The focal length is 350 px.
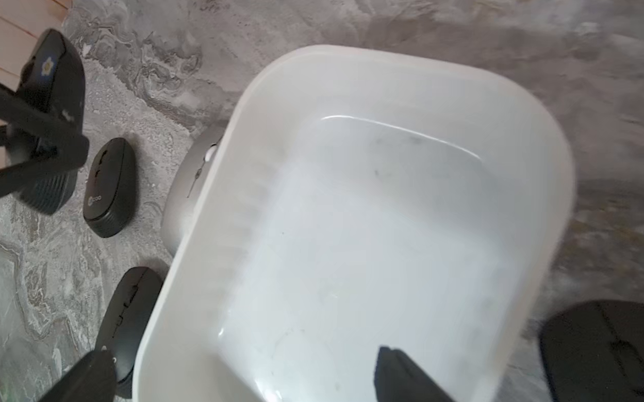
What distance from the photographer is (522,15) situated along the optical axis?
0.225 meters

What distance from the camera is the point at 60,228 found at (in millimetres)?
360

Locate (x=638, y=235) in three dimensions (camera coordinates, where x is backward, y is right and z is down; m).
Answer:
(-0.195, 0.139, 0.013)

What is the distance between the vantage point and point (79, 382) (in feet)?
0.235

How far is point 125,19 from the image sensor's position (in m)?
0.378

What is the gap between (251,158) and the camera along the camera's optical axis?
22.7 cm

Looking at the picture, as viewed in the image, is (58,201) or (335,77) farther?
(335,77)

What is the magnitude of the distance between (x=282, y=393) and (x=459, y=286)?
127 millimetres

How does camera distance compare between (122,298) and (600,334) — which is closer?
(600,334)

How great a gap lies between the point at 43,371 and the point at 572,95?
496 millimetres

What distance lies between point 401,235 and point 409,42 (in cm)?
12.2

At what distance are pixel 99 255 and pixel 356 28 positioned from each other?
317 mm

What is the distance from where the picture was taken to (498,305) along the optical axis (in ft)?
0.673

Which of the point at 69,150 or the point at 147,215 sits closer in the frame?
the point at 69,150

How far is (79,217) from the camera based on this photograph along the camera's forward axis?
349mm

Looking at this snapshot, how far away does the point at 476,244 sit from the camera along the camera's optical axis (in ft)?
0.697

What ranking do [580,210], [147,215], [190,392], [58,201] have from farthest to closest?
[147,215] → [190,392] → [580,210] → [58,201]

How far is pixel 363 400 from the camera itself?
220 millimetres

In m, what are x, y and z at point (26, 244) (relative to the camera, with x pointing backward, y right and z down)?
(-0.381, -0.378, 0.055)

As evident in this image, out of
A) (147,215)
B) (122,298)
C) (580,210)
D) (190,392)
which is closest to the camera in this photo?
(580,210)

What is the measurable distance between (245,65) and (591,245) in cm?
25.3

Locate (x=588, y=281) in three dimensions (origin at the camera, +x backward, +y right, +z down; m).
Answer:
(-0.198, 0.121, 0.034)

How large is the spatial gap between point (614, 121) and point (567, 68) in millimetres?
33
